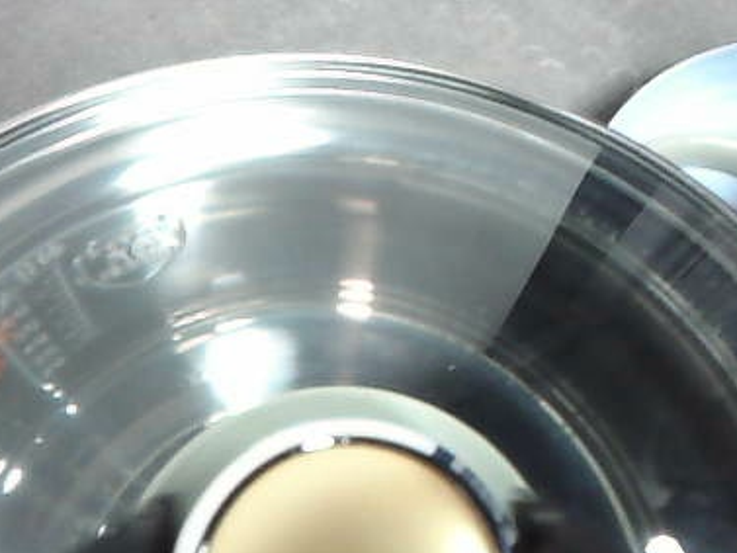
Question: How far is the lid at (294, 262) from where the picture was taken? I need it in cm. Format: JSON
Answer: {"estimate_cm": 20.5}

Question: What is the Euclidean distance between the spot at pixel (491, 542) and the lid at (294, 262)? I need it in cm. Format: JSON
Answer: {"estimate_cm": 10.5}

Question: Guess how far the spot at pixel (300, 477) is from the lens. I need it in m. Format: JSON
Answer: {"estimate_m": 0.114}

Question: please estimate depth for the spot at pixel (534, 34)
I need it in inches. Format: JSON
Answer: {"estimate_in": 15.7}

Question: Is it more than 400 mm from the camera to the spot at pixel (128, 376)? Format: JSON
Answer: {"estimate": false}

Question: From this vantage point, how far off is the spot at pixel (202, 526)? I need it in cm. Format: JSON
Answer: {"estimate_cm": 11.2}

